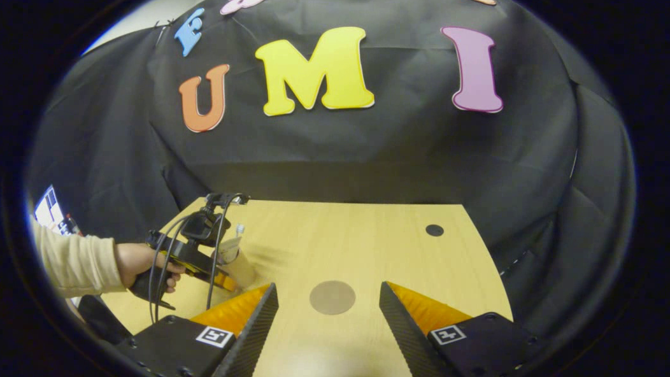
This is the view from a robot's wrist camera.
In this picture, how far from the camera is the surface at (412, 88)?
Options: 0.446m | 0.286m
0.446m
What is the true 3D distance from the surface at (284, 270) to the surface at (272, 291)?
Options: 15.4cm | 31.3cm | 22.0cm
31.3cm
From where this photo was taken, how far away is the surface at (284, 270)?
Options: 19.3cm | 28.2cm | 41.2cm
41.2cm
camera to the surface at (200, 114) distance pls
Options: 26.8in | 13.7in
26.8in
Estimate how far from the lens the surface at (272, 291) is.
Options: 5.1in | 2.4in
5.1in
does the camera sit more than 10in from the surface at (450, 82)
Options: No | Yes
Yes
